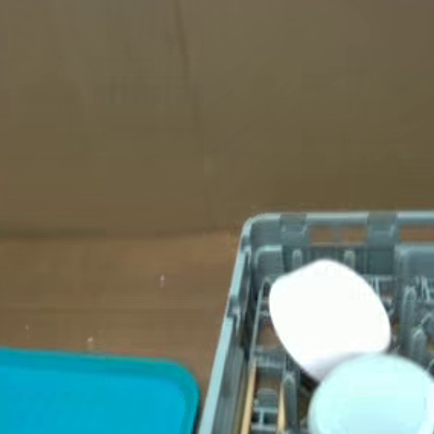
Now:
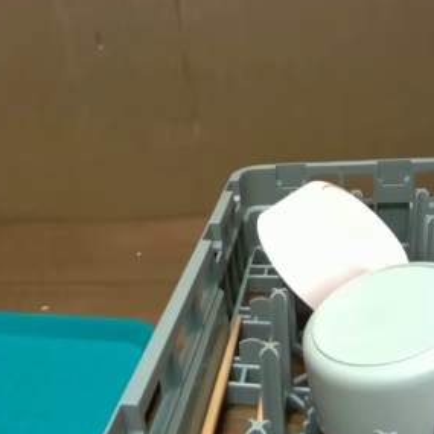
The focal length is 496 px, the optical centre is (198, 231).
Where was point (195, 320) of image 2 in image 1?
[226, 393]
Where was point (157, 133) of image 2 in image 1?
[171, 165]
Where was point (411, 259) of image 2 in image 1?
[395, 295]
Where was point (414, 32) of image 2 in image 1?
[404, 84]
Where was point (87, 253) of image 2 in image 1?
[116, 276]
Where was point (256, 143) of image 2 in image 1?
[261, 174]
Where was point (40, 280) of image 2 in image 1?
[80, 308]
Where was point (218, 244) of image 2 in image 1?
[238, 312]
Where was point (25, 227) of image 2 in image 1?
[54, 243]
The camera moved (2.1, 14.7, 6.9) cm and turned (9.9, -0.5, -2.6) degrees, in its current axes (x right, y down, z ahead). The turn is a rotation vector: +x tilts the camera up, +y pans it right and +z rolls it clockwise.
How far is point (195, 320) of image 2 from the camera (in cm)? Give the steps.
Same point in image 1: (226, 393)
Lens distortion: small
With the camera's turn undone = (226, 393) rotated by (-9.9, 0.5, 2.6) degrees = (223, 496)
Parallax in y = 496 − 320 = 176 px
Pixels from centre = 496 − 231 = 265 px
Depth = (focal length × move down − pixels from centre × move ahead) ÷ parallax = (496 × 14.7 − 265 × 6.9) ÷ 176 = (7291.2 − 1828.5) ÷ 176 = 5462.7 ÷ 176 = 31.0 cm
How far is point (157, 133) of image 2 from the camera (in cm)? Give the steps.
Same point in image 1: (171, 165)
Lens distortion: small
With the camera's turn undone = (171, 165) rotated by (-9.9, 0.5, 2.6) degrees = (177, 250)
Parallax in y = 250 − 133 = 117 px
Pixels from centre = 250 − 231 = 19 px
Depth = (focal length × move down − pixels from centre × move ahead) ÷ parallax = (496 × 14.7 − 19 × 6.9) ÷ 117 = (7291.2 − 131.1) ÷ 117 = 7160.1 ÷ 117 = 61.2 cm
